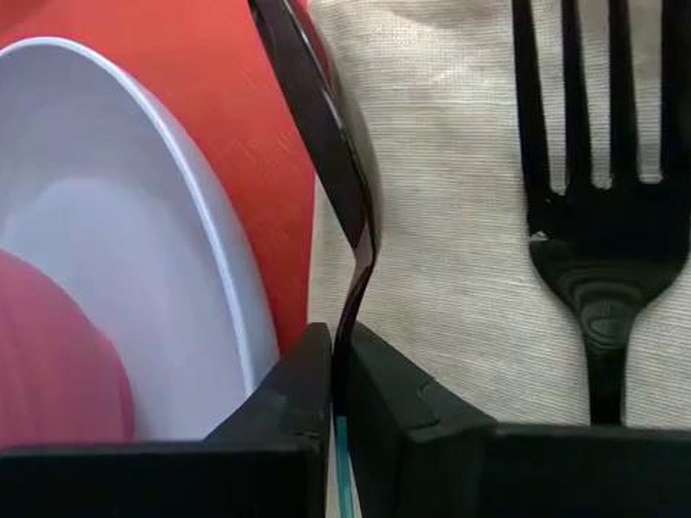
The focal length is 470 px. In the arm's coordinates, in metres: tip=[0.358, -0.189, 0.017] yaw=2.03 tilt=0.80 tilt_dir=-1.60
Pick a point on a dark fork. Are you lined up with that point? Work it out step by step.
Dark fork: pixel (606, 238)
Going straight down, the gripper lands at: (367, 329)
Error right in the picture ≈ 0.051 m
Error up in the picture ≈ 0.023 m
Picture right, in the arm's axes = (cos(yaw), sin(yaw)) = (cos(2.03), sin(2.03)) = (-0.443, 0.896)
Picture up, in the arm's axes = (-sin(yaw), cos(yaw)) = (-0.896, -0.443)
Move = error right · picture right + error up · picture up = 0.051 · (-0.443, 0.896) + 0.023 · (-0.896, -0.443) = (-0.043, 0.036) m
Target = tip + move = (0.358, -0.189) + (-0.043, 0.036) = (0.315, -0.153) m
Distance to move = √((-0.043)² + 0.036²) = 0.056 m
Lined up (within 0.02 m)? 0.056 ≥ 0.02, so no
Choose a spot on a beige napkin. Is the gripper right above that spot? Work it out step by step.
Beige napkin: pixel (451, 216)
Going straight down, the gripper lands at: (367, 329)
Error right in the picture ≈ 0.021 m
Error up in the picture ≈ 0.029 m
Picture right, in the arm's axes = (cos(yaw), sin(yaw)) = (cos(2.03), sin(2.03)) = (-0.443, 0.896)
Picture up, in the arm's axes = (-sin(yaw), cos(yaw)) = (-0.896, -0.443)
Move = error right · picture right + error up · picture up = 0.021 · (-0.443, 0.896) + 0.029 · (-0.896, -0.443) = (-0.035, 0.006) m
Target = tip + move = (0.358, -0.189) + (-0.035, 0.006) = (0.323, -0.183) m
Distance to move = √((-0.035)² + 0.006²) = 0.036 m
Lined up (within 0.02 m)? 0.036 ≥ 0.02, so no
